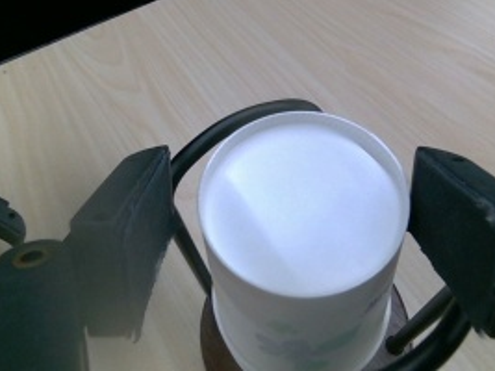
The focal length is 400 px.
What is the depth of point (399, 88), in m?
0.312
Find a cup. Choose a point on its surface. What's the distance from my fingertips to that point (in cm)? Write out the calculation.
Where the fingertips would meet: pixel (286, 178), depth ≈ 11.2 cm
Cup: pixel (303, 193), depth ≈ 8.8 cm
Forward = object depth - fingertip depth = 8.8 - 11.2 = -2.4 cm
Right of the fingertips ≈ 0.2 cm
Down from the fingertips ≈ 0.1 cm
Straight-line distance = sqrt(forward^2 + right^2 + down^2) = sqrt((-2.4)^2 + 0.2^2 + 0.1^2) = 2.4 cm
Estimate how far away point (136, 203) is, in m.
0.076
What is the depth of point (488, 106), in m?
0.294
